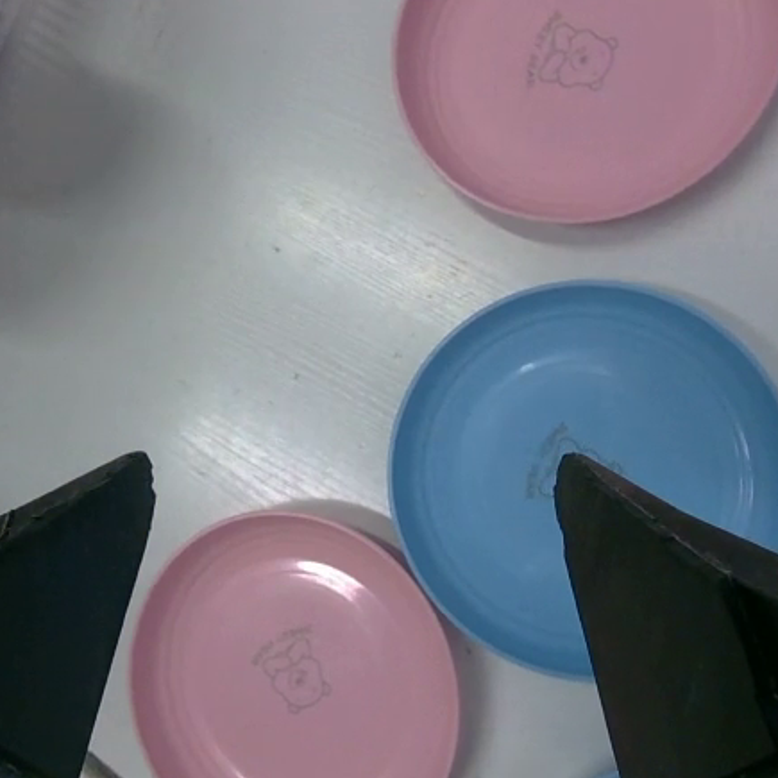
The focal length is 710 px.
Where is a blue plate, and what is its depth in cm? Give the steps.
Location: (617, 374)
Endpoints: (415, 570), (751, 356)
Span in pixels = sqrt((751 - 415)**2 + (570 - 356)**2) = 398 px
True span ~ 19.7 cm
Depth = focal length * true span / span in pixels = 710 * 19.7 / 398 = 35.1 cm
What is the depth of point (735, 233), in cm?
35.6
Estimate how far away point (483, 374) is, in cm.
38.3
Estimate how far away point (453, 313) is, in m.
0.397
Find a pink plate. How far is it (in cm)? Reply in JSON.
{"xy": [295, 678], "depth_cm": 41.0}
